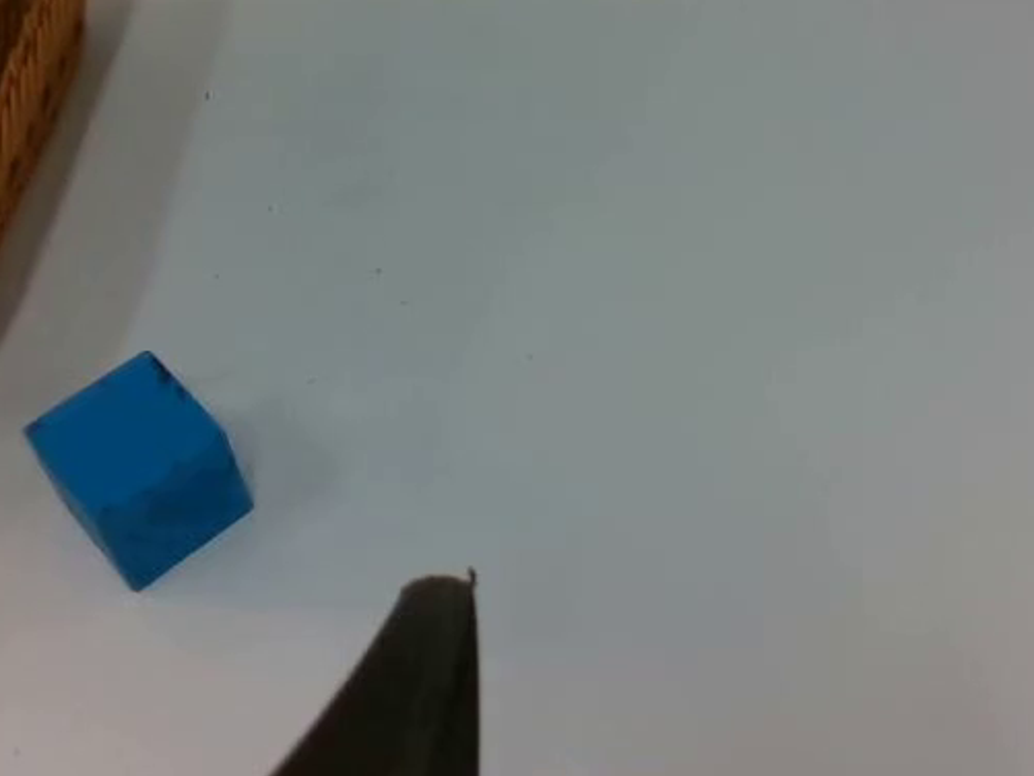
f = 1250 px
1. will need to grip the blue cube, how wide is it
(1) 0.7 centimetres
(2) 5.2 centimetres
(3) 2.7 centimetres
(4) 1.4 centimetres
(2) 5.2 centimetres
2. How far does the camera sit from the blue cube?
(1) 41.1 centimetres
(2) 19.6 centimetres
(1) 41.1 centimetres
